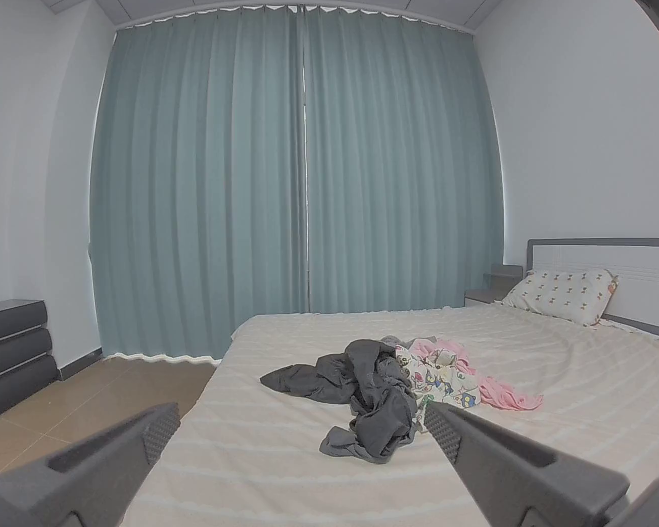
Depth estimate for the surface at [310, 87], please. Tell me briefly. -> Close to 1.72 m.
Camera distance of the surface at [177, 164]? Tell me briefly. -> Somewhere near 1.60 m.
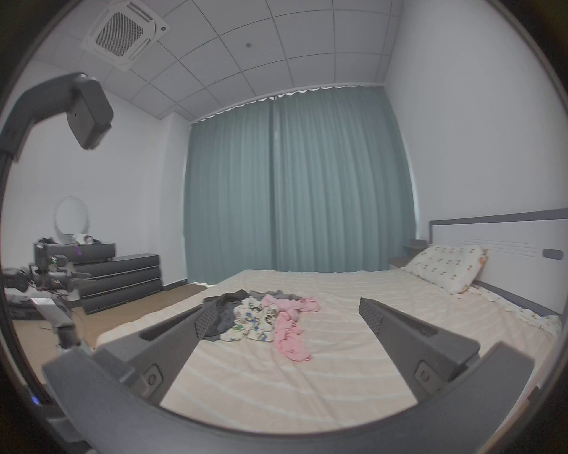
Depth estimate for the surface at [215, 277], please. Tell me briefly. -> Close to 2.10 m.
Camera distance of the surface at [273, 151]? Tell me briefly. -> Somewhere near 1.88 m.
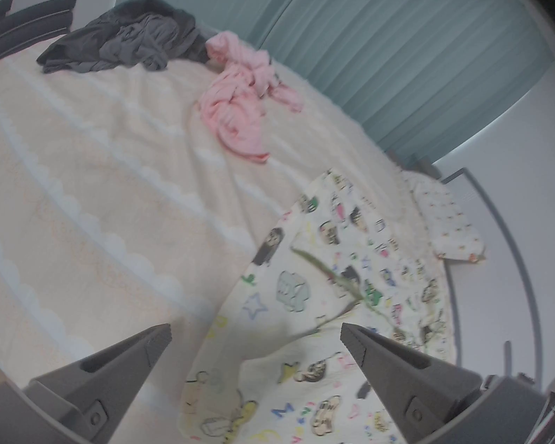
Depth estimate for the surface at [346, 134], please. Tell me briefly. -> Close to 0.69 m.
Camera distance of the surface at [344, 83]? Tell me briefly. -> Somewhere near 1.12 m.
